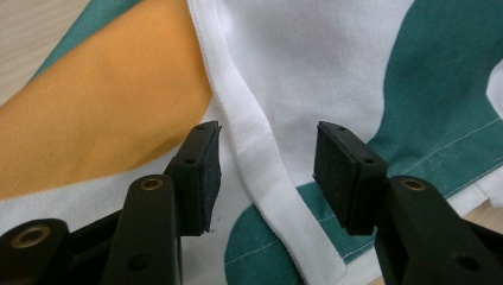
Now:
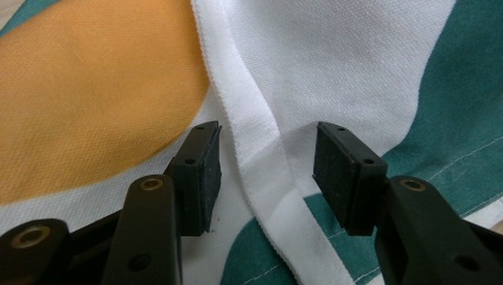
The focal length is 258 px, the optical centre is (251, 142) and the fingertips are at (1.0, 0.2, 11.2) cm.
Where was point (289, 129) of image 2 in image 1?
[280, 127]
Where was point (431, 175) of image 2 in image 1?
[410, 165]
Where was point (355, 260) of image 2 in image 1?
[343, 240]
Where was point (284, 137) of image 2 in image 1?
[276, 134]
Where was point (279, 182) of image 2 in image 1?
[273, 173]
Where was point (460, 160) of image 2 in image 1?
[438, 152]
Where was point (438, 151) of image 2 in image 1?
[411, 142]
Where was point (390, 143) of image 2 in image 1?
[366, 136]
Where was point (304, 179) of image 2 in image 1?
[295, 171]
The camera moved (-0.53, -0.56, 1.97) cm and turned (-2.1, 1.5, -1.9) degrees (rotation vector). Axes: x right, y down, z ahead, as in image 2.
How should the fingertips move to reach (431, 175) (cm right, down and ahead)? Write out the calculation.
Same point in image 1: (410, 165)
Lens distortion: small
Without the rotation = (410, 165) rotated by (2.1, -1.5, 1.9) degrees = (400, 160)
Disparity in x = 400 - 431 = -31 px
Pixels from centre = 400 - 251 = 149 px
Depth = (focal length * move right - pixels from centre * move ahead) / disparity = (258 * (-0.53) - 149 * 1.97) / (-31) = (-136.74 - 293.53) / (-31) = -430.27 / (-31) = 13.9 cm
Right of the camera = (x - centre x) * depth / focal length = (431 - 251) * 13.9 / 258 = 9.7 cm
Down from the camera = (y - centre y) * depth / focal length = (175 - 142) * 13.9 / 258 = 1.8 cm
Offset = (right, down, depth) - fingertips = (9.7, 1.8, 13.9) - (1.0, 0.2, 11.2) = (8.7, 1.6, 2.7) cm
Is that point where the fingertips would close? no
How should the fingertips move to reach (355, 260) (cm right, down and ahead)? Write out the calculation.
Same point in image 1: (343, 240)
Lens distortion: small
Without the rotation = (343, 240) rotated by (2.1, -1.5, 1.9) degrees = (331, 231)
Disparity in y = 231 - 260 = -29 px
Pixels from centre = 231 - 142 = 89 px
Depth = (focal length * move down - pixels from centre * move ahead) / disparity = (258 * (-0.56) - 89 * 1.97) / (-29) = (-144.48 - 175.33) / (-29) = -319.81 / (-29) = 11.0 cm
Right of the camera = (x - centre x) * depth / focal length = (355 - 251) * 11.0 / 258 = 4.4 cm
Down from the camera = (y - centre y) * depth / focal length = (260 - 142) * 11.0 / 258 = 5.0 cm
Offset = (right, down, depth) - fingertips = (4.4, 5.0, 11.0) - (1.0, 0.2, 11.2) = (3.4, 4.8, -0.2) cm
Is that point where the fingertips would close? no
